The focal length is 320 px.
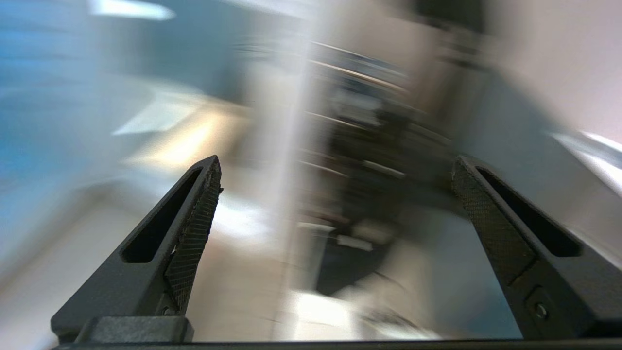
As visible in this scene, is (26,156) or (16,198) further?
(26,156)

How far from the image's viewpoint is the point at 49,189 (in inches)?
21.83

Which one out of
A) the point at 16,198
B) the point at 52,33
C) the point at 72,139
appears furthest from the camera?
the point at 72,139

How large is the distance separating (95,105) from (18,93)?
0.13 m

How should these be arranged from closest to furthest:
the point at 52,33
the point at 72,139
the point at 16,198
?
the point at 52,33 → the point at 16,198 → the point at 72,139

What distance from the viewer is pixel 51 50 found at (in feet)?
1.60

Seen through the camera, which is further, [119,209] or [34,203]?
[119,209]

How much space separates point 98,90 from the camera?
1.726ft

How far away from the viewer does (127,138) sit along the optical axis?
58.5 centimetres

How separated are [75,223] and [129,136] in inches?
6.96

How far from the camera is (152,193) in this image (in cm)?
65.2

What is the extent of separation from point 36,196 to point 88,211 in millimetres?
78

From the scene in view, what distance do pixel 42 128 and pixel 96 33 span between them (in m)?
0.24

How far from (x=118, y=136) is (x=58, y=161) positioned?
0.14 meters

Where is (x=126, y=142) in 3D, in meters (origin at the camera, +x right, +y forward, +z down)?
(-0.343, 0.589, -0.068)

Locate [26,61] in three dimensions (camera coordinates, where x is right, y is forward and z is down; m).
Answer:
(-0.449, 0.501, -0.185)

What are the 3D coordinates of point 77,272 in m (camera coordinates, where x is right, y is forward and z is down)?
(-0.370, 0.502, 0.149)

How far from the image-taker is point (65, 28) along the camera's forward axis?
46.6 centimetres

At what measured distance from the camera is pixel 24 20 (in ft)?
1.52

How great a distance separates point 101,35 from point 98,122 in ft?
0.53

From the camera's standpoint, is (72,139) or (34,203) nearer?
(34,203)

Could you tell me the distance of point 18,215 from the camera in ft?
1.65

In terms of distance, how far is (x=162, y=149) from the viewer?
24.49 inches
